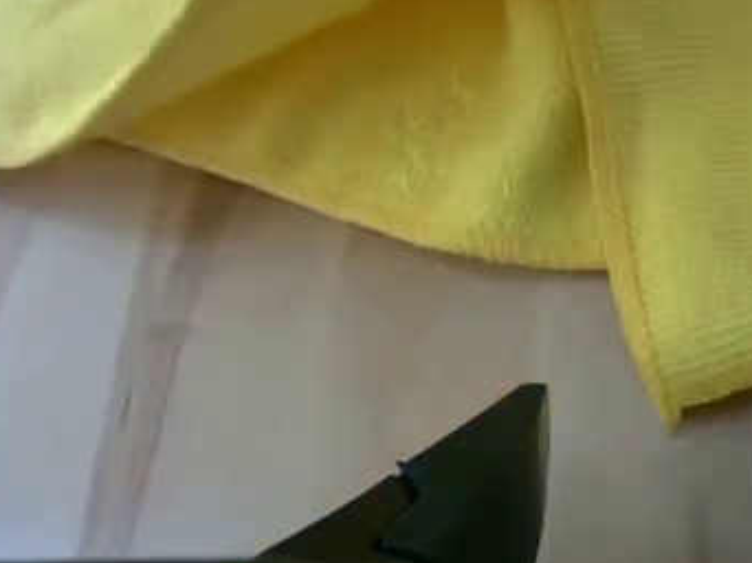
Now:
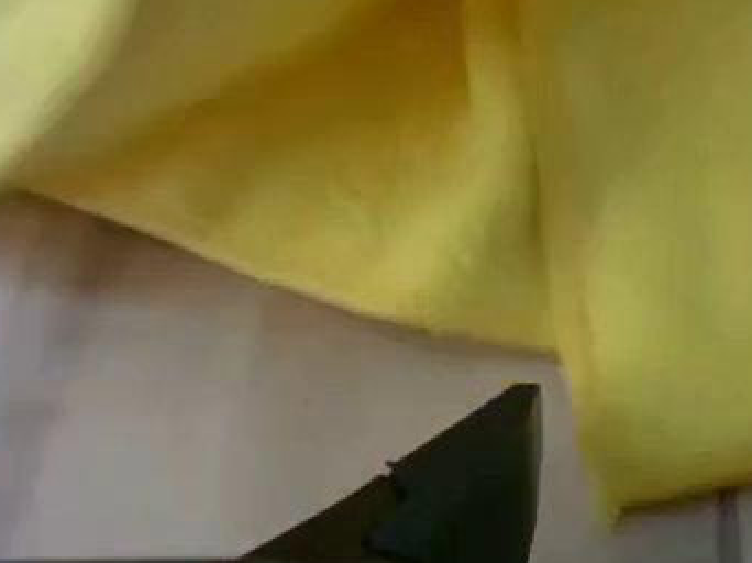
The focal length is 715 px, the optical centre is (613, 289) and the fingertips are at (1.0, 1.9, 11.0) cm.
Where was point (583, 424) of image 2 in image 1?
[637, 336]
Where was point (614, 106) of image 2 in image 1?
[653, 36]
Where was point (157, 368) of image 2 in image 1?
[261, 297]
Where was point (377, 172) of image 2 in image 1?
[429, 112]
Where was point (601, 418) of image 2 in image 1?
[653, 330]
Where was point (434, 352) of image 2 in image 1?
[497, 280]
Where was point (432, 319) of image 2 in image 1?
[490, 250]
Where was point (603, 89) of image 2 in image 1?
[642, 20]
